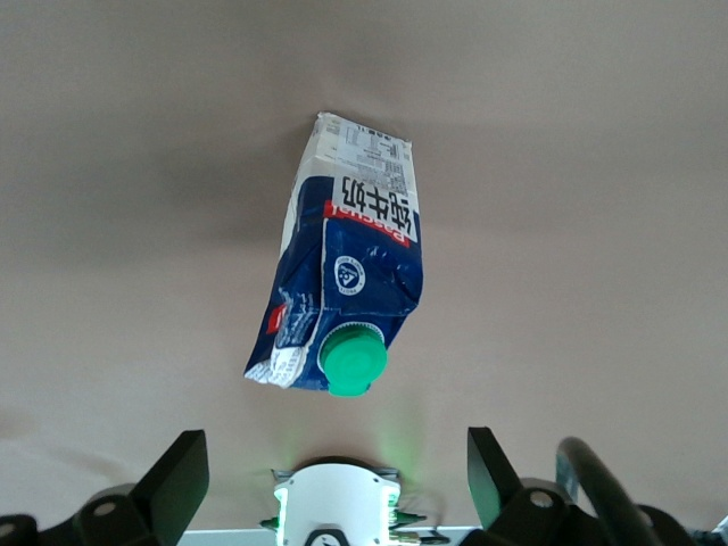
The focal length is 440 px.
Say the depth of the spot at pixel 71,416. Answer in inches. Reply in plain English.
The spot at pixel 71,416 sits about 22.8 in away.
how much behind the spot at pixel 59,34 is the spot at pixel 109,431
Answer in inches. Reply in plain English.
Roughly 11.7 in farther from the camera.
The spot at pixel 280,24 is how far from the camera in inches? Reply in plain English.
11.7 in.
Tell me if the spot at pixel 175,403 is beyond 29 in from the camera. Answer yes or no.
no
